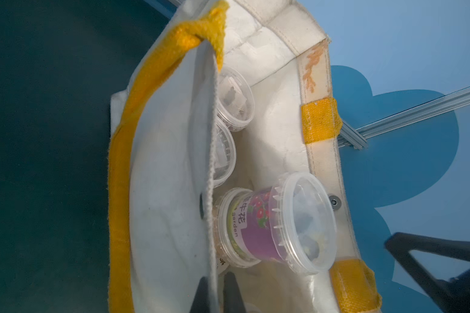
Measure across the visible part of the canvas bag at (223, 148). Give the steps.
Physical span ~ 20.0 cm
Endpoints: (110, 149), (337, 148)
Span in the image = sqrt((337 - 110)**2 + (149 - 148)**2) = 227 px
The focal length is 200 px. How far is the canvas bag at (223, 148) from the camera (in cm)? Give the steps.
Depth = focal length * physical span / span in the image = 200 * 20.0 / 227 = 17.6 cm
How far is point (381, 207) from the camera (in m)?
0.734
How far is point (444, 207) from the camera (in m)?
0.614
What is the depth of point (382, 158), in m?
0.769
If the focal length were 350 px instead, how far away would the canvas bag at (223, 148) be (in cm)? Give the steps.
Depth = focal length * physical span / span in the image = 350 * 20.0 / 227 = 30.8 cm
